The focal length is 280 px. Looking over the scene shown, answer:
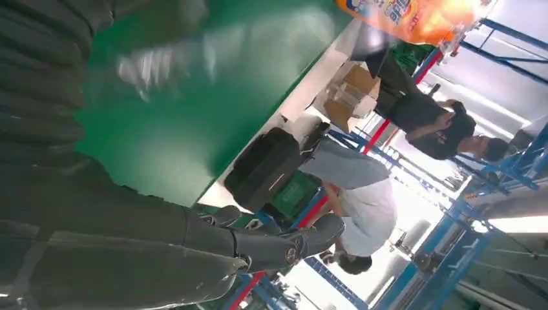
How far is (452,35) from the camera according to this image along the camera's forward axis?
610mm

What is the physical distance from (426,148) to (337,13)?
6.487 ft

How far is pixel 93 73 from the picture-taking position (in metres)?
0.348

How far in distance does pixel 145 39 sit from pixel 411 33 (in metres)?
0.558

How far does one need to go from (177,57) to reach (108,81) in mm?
108

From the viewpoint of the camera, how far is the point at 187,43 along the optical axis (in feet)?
1.412

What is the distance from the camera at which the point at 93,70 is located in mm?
346

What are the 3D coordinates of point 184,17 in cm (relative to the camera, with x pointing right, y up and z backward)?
(-12.9, 20.1, -39.9)

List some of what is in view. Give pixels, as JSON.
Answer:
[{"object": "table", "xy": [213, 97]}]

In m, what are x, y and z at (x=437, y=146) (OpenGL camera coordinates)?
(1.343, 0.089, -2.291)

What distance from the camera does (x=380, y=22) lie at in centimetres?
65.5

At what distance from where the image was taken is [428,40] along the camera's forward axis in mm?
619

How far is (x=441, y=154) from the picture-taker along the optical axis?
2302mm

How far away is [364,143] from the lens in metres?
2.746

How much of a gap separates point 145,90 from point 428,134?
2378mm
